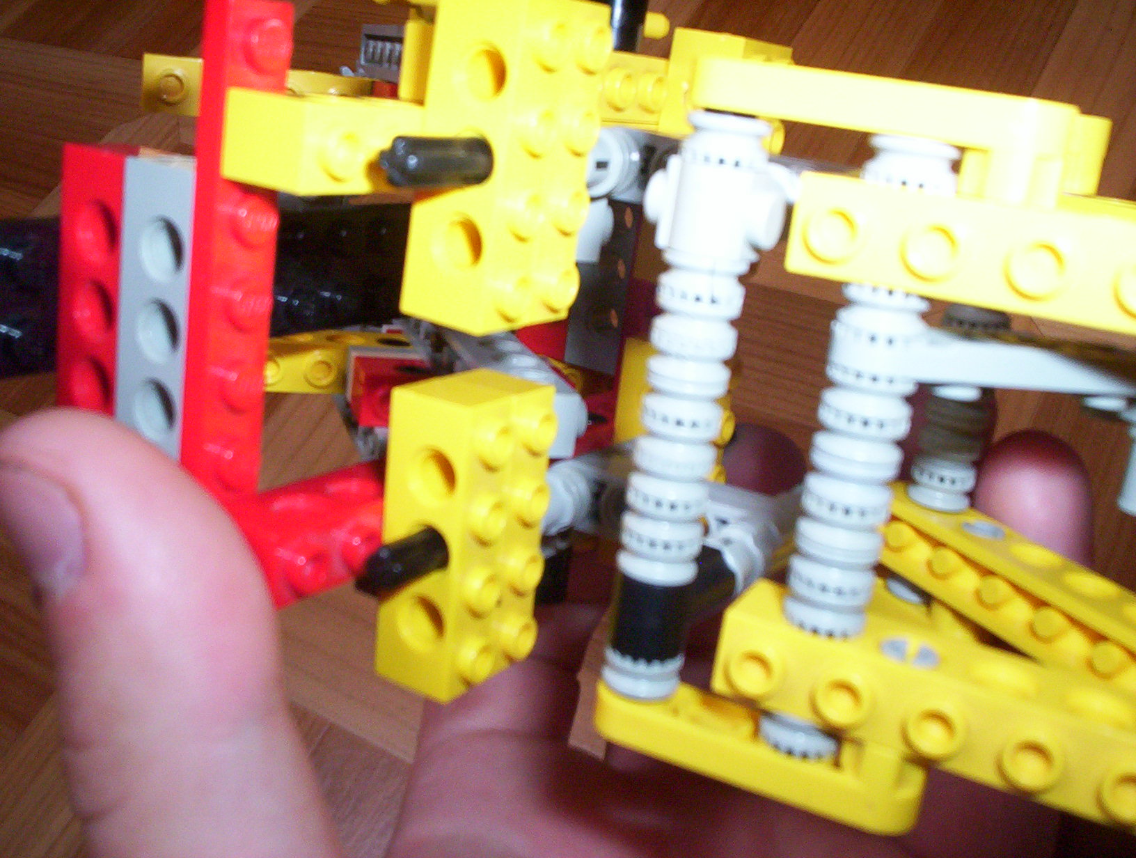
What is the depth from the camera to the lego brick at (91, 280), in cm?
12.9
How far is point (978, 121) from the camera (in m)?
0.098
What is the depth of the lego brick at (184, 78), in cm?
18.5
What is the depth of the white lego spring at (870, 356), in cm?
10.7
